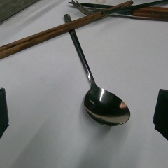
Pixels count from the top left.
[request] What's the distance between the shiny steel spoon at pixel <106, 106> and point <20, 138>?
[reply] 7.5 centimeters
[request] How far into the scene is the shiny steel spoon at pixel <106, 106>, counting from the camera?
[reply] 13.3 centimeters
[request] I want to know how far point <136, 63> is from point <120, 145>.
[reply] 10.7 centimeters
